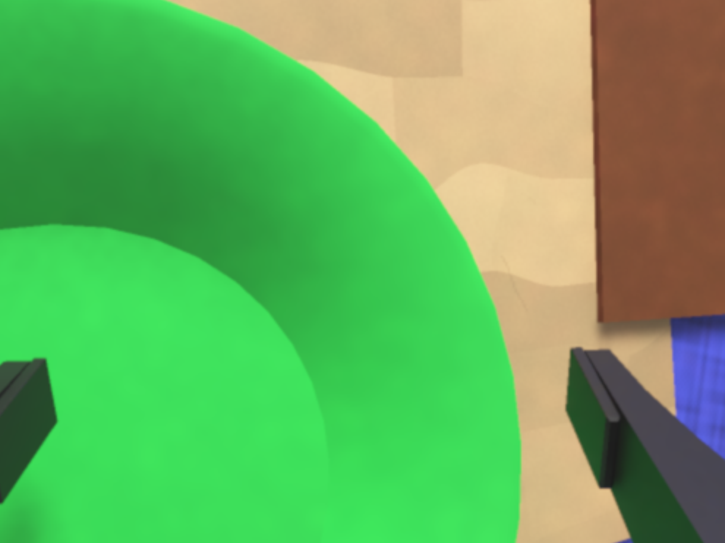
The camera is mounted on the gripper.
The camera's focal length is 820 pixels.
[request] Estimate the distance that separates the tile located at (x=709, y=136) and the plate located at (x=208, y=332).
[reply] About 5.8 inches
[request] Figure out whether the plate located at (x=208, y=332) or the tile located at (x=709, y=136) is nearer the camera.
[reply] The plate
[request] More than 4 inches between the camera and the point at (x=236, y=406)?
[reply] Yes
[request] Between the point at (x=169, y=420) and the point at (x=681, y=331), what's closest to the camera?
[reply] The point at (x=169, y=420)
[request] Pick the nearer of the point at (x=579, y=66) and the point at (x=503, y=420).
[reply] The point at (x=503, y=420)
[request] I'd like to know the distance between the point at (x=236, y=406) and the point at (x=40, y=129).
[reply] About 2.3 inches
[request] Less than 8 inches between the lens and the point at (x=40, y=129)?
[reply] Yes
